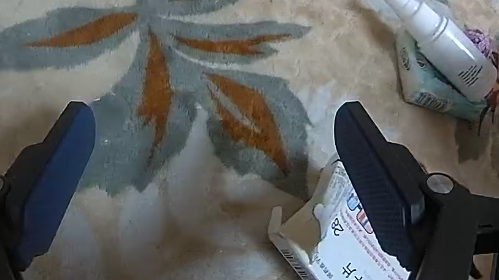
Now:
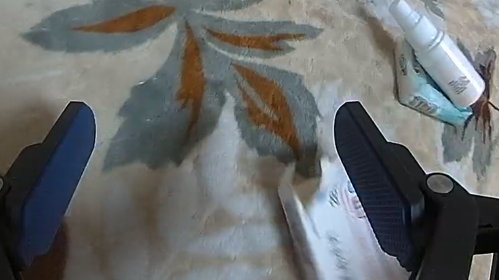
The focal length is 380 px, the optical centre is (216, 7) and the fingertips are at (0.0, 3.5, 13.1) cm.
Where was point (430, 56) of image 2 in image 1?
[435, 46]
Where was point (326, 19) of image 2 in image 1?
[314, 16]
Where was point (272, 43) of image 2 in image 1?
[252, 47]
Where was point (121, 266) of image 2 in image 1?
out of view
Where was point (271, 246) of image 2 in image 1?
[254, 278]
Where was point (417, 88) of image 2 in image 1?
[422, 83]
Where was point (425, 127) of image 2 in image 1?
[435, 125]
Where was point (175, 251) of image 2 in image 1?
out of view
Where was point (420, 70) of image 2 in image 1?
[425, 63]
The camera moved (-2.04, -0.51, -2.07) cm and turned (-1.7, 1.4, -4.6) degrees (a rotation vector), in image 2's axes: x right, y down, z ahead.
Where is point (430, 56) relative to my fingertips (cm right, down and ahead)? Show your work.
Same point in image 1: (435, 46)
Lens distortion: too large to triangulate
Depth by eye: about 23.6 cm
Right of the camera: about 15.2 cm
Down from the camera: about 3.5 cm
From the fingertips = (right, down, depth) - fingertips = (15.2, 3.5, 23.6) - (0.0, 3.5, 13.1) = (15.2, 0.0, 10.5) cm
Would the fingertips close on that exact spot? no
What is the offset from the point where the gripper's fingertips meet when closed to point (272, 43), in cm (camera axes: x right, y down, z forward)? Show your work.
Same point in image 1: (252, 47)
Lens distortion: small
Without the rotation = (252, 47) rotated by (1.7, -1.4, 4.6) degrees = (240, 38)
Parallax in x = 240 - 272 = -32 px
Pixels from centre = 240 - 216 = 24 px
Depth = (focal length * move right - pixels from centre * move ahead) / parallax = (380 * (-2.04) - 24 * (-2.07)) / (-32) = (-775.2 - (-49.68)) / (-32) = -725.52 / (-32) = 22.7 cm
Right of the camera = (x - centre x) * depth / focal length = (272 - 216) * 22.7 / 380 = 3.3 cm
Down from the camera = (y - centre y) * depth / focal length = (43 - 7) * 22.7 / 380 = 2.2 cm
From the fingertips = (right, down, depth) - fingertips = (3.3, 2.2, 22.7) - (0.0, 3.5, 13.1) = (3.3, -1.3, 9.6) cm
Would the fingertips close on that exact spot? no
